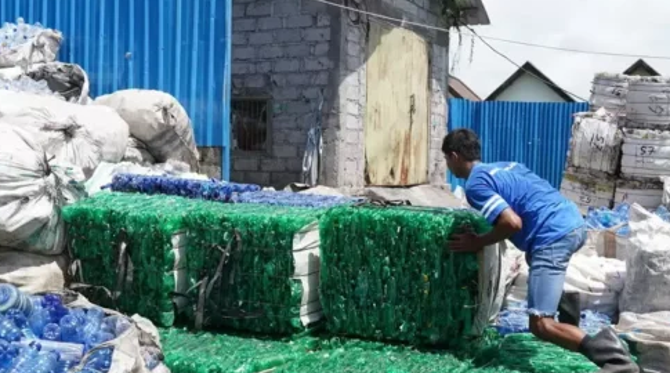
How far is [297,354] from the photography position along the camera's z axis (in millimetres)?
3901

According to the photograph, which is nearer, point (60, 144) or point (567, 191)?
point (60, 144)

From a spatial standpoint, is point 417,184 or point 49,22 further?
point 417,184

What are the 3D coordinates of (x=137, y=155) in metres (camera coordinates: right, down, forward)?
(-1.69, -0.26, 6.97)

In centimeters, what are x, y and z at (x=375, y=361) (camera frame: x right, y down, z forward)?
(19, 82, 372)

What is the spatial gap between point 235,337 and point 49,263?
1259mm

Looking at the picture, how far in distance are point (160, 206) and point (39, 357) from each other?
1500 millimetres

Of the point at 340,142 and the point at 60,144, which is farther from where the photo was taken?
the point at 340,142

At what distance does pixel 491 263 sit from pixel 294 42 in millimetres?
6429

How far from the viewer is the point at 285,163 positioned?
10.1 m

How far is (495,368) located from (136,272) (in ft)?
6.75

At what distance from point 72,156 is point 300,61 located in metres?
4.73

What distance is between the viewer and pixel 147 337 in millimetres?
3809

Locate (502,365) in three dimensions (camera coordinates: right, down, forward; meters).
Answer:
(0.79, 0.85, 3.70)

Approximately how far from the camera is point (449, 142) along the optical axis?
4.22 m

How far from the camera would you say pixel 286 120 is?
1001 cm

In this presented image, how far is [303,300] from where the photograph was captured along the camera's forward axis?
421 centimetres

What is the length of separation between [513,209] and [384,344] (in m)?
0.96

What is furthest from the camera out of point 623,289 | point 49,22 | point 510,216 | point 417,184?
point 417,184

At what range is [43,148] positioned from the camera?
195 inches

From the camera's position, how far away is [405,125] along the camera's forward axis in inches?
449

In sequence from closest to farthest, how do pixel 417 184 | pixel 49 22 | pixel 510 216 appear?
pixel 510 216
pixel 49 22
pixel 417 184

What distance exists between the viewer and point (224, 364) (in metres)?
3.67
